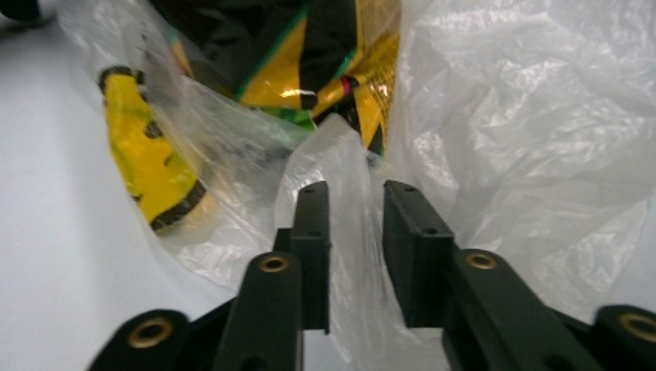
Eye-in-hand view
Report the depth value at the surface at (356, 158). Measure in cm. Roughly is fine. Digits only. 15
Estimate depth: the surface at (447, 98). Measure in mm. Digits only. 205
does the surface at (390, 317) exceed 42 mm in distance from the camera Yes
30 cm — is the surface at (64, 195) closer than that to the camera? Yes
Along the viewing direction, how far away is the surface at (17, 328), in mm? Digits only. 134
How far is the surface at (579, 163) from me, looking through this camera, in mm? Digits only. 182
